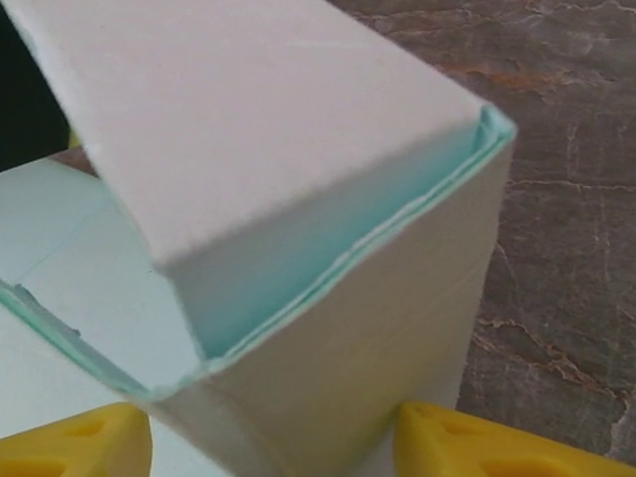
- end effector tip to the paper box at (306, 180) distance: 5.4 cm
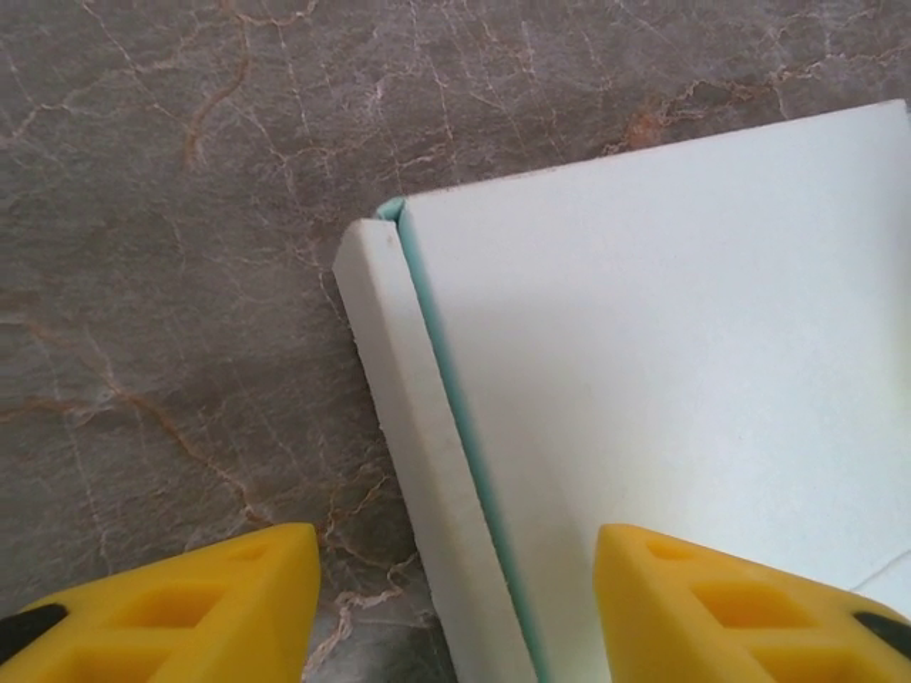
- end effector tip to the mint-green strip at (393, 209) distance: 5.9 cm
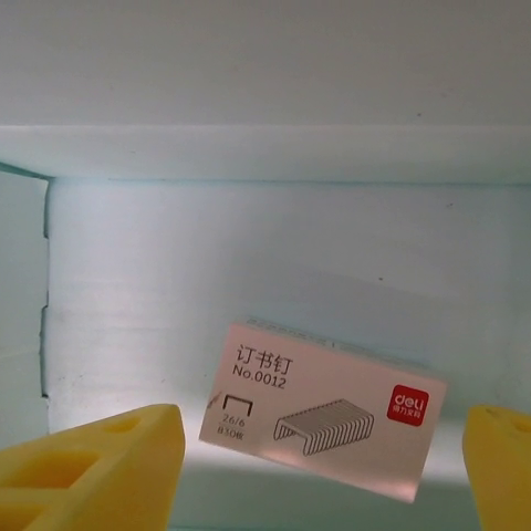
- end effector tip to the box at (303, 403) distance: 1.1 cm
